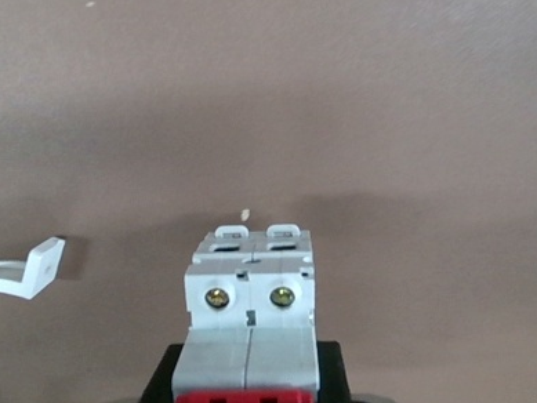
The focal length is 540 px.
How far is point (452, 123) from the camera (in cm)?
21.7
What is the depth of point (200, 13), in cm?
21.3
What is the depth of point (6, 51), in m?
0.220
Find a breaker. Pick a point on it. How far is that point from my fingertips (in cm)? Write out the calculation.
Where the fingertips would meet: at (252, 370), depth ≈ 16.4 cm
Breaker: at (246, 374), depth ≈ 13.3 cm
Ahead = object depth − fingertip depth = 13.3 − 16.4 = -3.1 cm
Right of the fingertips ≈ 0.1 cm
Down from the fingertips ≈ -1.0 cm
Total distance = √(ahead² + right² + down²) = √((-3.1)² + 0.1² + (-1.0)²) = 3.3 cm
